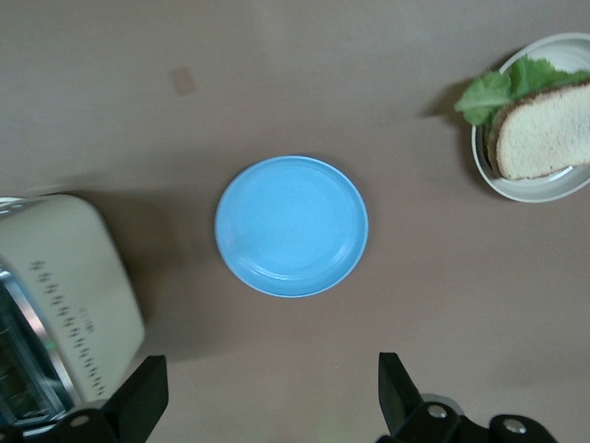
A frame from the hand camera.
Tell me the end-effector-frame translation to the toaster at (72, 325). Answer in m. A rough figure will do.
left: 0.22 / down: 0.06 / forward: 0.20
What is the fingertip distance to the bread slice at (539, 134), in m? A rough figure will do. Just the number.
0.43
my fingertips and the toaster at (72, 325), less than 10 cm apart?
Nope
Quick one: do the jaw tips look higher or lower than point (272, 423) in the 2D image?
Higher
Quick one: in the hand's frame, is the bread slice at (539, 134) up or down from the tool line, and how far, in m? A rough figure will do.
up: 0.15
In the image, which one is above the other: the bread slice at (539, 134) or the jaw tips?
The bread slice at (539, 134)
